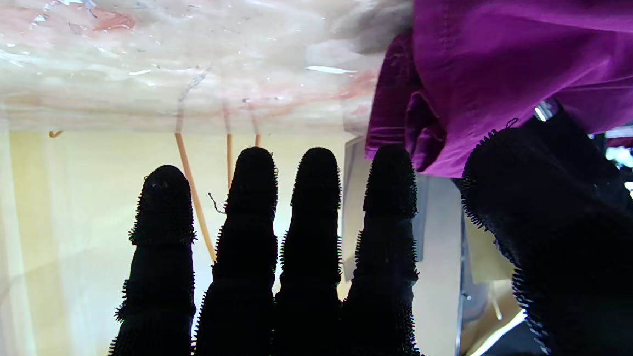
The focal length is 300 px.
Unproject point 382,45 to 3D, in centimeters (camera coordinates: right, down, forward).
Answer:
(4.1, -8.4, 19.5)

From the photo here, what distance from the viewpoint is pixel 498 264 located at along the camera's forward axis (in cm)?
47.8

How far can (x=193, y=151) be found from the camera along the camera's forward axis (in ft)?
1.79

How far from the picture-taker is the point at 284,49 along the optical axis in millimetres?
188

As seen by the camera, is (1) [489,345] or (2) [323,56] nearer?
(2) [323,56]

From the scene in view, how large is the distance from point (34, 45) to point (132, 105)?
0.15 metres

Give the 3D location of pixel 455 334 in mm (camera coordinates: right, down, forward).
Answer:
(529, 603, 1178)

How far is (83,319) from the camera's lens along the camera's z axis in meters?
0.42

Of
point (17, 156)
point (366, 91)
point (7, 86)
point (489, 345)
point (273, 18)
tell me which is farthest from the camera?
point (489, 345)

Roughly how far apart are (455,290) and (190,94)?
1.19 metres

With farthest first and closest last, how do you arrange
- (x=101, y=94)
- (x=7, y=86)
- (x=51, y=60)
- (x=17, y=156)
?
(x=17, y=156)
(x=101, y=94)
(x=7, y=86)
(x=51, y=60)

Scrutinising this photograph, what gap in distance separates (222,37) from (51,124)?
344 mm

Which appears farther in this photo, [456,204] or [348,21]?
[456,204]

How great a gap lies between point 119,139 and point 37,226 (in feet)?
0.56

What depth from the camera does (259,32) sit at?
0.16 meters

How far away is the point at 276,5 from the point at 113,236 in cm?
48.3

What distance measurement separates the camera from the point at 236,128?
496mm

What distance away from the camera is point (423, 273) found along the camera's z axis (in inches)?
40.30

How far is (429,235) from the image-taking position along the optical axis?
102.5cm

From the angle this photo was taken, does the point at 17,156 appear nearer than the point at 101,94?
No

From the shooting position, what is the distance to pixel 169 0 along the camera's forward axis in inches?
4.84

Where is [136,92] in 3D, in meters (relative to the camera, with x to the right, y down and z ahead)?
(-0.157, -0.075, 0.252)

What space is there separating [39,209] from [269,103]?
0.38 metres
